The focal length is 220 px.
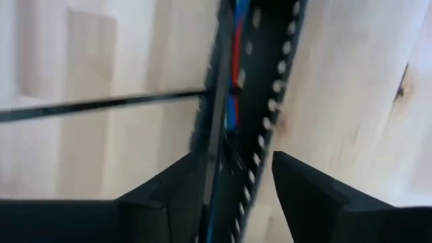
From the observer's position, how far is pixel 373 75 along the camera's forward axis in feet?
0.667

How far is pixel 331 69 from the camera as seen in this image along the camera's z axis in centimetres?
20.0

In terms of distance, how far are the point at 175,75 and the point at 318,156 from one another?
15.8cm

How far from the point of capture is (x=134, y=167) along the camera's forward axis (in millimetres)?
205

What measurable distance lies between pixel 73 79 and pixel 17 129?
7.2cm

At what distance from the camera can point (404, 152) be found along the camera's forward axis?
0.219 meters

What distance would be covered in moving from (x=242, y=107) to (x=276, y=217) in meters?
0.122

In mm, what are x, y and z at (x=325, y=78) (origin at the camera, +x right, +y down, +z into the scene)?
(100, -42, 201)

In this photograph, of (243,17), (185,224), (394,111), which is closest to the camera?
(185,224)

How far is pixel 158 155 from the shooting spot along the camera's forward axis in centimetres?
20.5

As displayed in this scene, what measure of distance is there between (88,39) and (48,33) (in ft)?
0.111

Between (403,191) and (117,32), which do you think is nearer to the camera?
(117,32)

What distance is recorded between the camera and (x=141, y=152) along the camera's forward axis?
0.203 metres

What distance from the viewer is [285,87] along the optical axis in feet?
0.656

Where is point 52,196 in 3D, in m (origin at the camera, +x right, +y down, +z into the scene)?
(-0.161, 0.070, 0.211)

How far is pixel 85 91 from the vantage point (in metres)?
0.195

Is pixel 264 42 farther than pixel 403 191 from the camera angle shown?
No

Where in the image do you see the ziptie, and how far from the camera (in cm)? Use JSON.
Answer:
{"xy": [102, 104], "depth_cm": 19.6}
